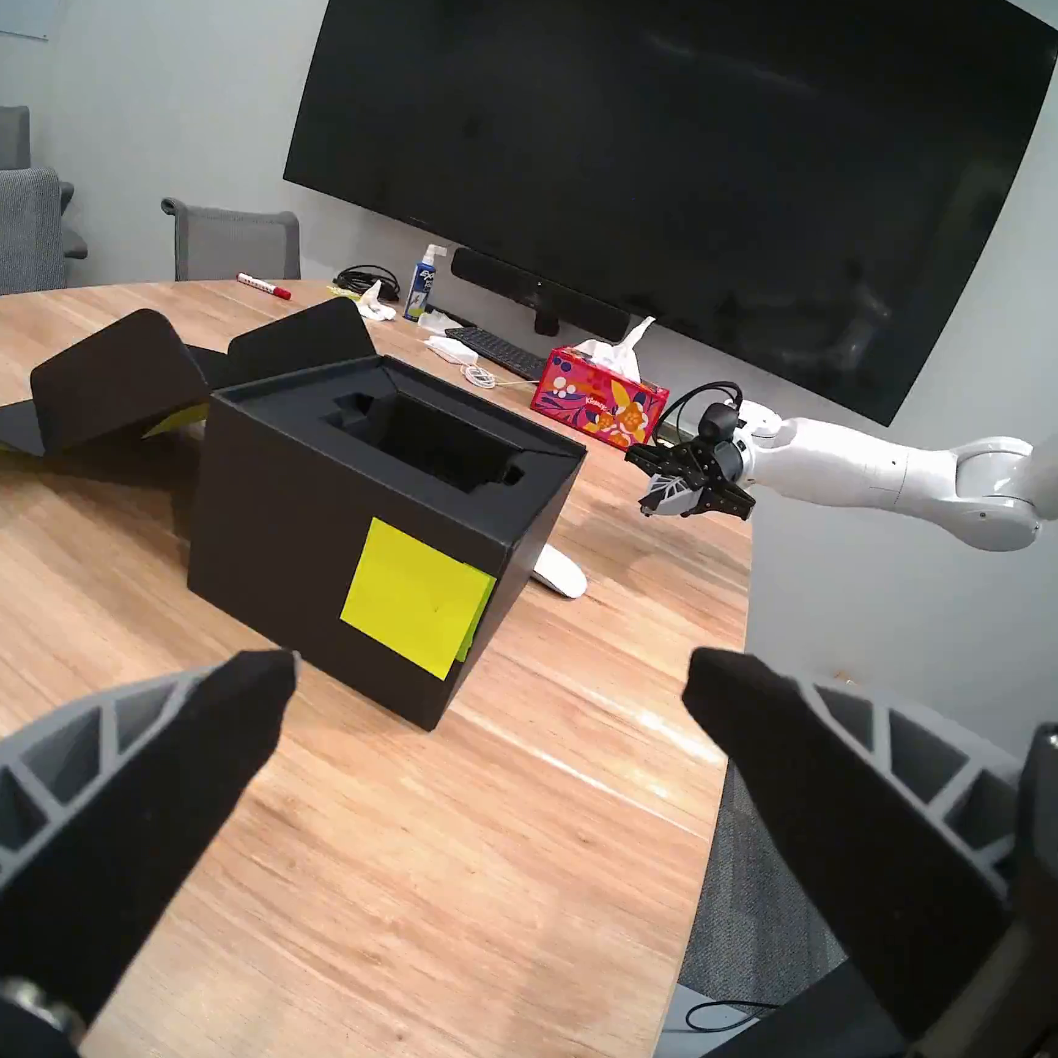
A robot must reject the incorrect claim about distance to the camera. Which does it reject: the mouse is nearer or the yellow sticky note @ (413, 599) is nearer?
The mouse is nearer.
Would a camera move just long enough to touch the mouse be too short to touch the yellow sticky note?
No.
